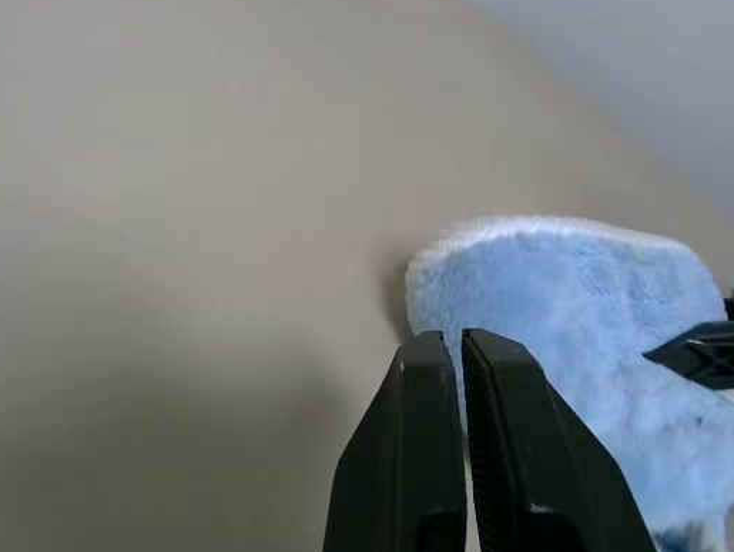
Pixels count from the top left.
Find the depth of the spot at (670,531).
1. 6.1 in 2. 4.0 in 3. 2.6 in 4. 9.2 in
1.
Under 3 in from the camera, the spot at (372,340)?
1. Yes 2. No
2.
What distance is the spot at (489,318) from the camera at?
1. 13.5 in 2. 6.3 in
2.
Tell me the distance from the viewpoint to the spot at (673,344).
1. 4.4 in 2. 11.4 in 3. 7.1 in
3.
